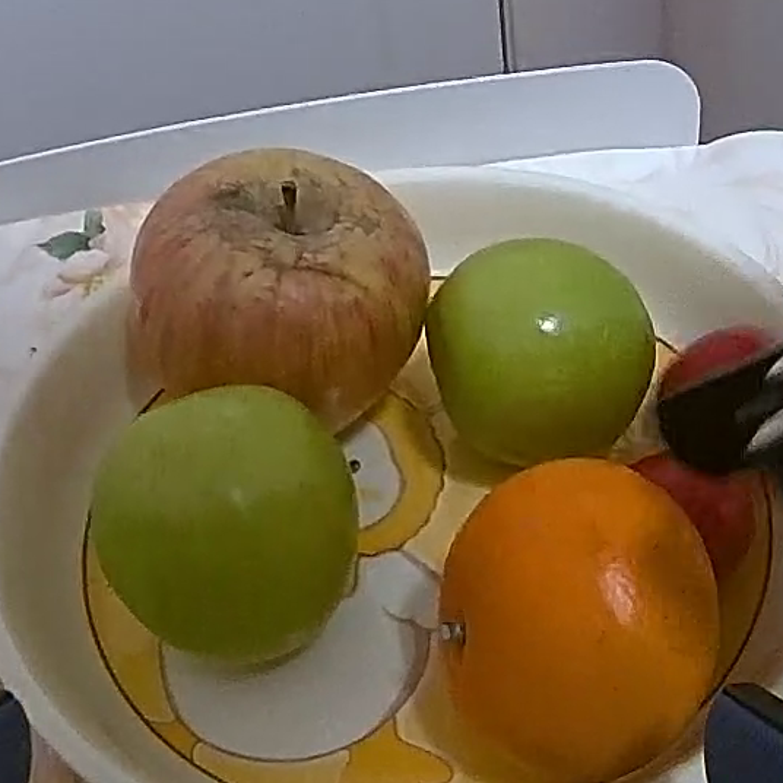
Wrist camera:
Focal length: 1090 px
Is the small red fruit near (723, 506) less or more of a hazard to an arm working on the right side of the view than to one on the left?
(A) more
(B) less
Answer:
(A) more
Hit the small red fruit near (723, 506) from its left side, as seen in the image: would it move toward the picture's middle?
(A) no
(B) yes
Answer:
(A) no
